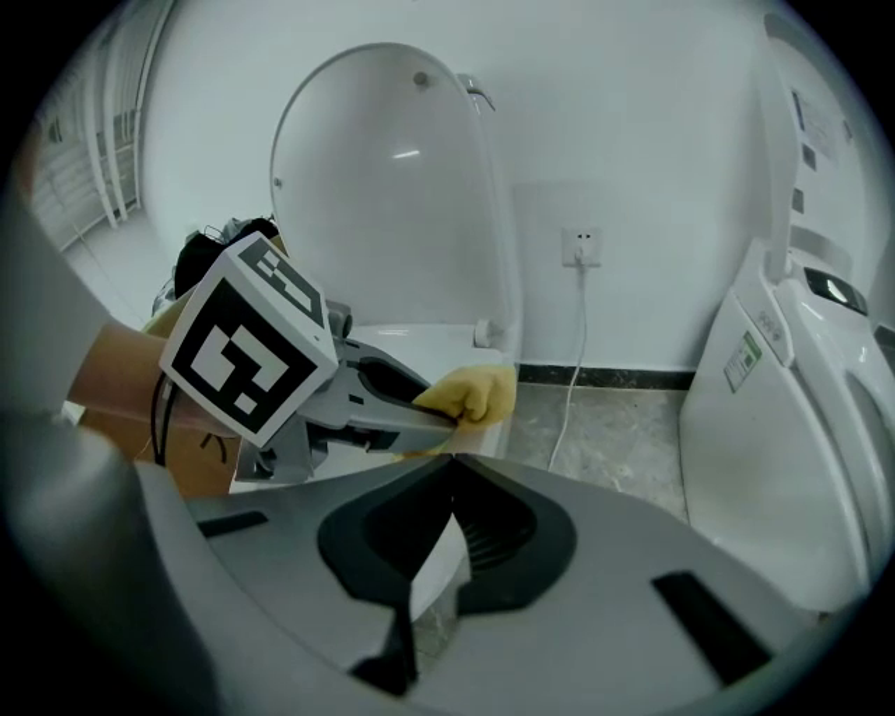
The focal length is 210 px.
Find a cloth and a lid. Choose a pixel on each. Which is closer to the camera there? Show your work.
Cloth: at (477, 396), depth ~ 15.3 cm
Lid: at (383, 190), depth ~ 19.9 cm
Depths: 15.3 < 19.9
Closer: cloth
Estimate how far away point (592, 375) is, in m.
0.575
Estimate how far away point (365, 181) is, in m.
0.196
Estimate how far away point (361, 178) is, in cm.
19.5
